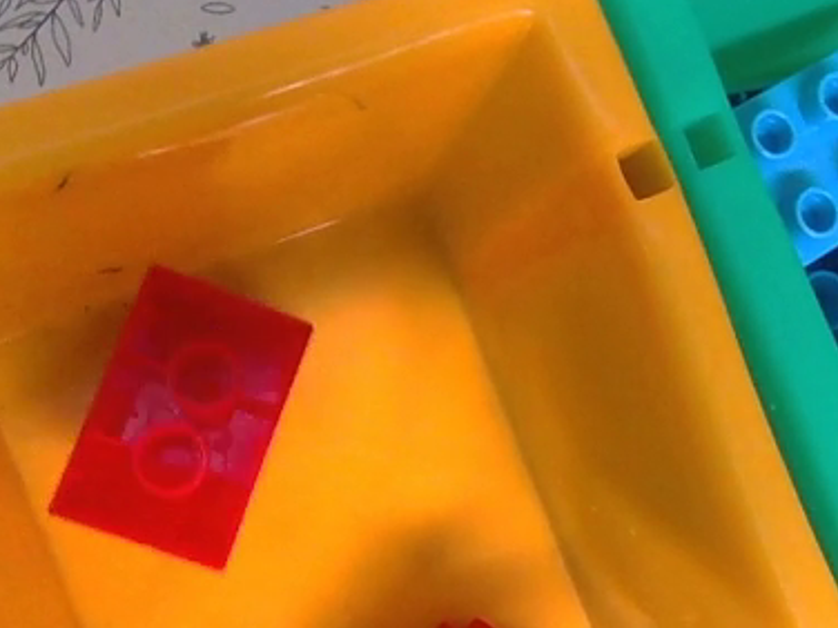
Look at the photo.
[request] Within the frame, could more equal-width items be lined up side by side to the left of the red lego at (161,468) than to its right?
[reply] no
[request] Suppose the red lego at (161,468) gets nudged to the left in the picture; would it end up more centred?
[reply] no
